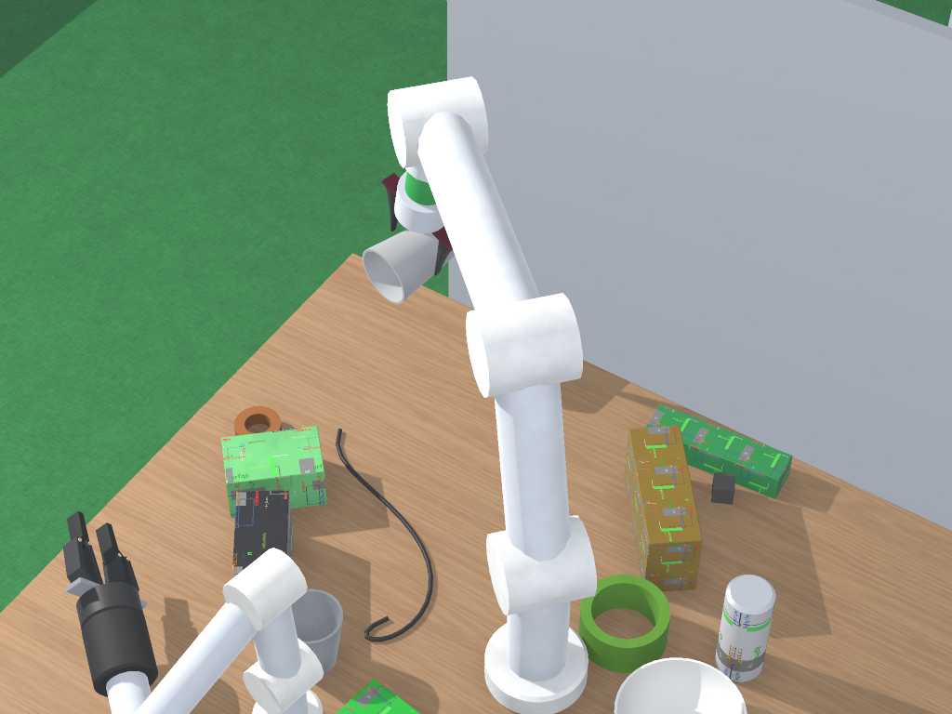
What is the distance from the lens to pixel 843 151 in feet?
8.11

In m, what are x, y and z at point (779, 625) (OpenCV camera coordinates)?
(0.343, 0.303, 2.323)

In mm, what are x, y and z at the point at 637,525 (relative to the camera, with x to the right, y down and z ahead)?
(186, 195, 2372)

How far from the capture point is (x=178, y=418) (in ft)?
12.17

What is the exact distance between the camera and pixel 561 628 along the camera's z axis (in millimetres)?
2172

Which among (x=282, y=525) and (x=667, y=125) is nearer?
(x=282, y=525)

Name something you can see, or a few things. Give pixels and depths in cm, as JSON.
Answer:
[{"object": "box", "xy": [663, 508], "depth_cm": 232.0}, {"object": "cube", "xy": [723, 488], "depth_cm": 242.5}]

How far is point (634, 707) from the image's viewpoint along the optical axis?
7.317 ft

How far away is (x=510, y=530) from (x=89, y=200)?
7.300ft

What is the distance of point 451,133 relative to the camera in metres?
2.22

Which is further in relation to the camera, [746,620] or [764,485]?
[764,485]

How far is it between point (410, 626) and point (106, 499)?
139.2 cm

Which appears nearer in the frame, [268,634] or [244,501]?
[268,634]

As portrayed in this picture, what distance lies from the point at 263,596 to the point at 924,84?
958 mm

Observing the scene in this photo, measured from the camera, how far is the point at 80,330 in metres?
3.86

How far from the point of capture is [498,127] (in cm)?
279.0

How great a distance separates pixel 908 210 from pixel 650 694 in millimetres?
677

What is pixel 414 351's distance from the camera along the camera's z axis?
2607mm
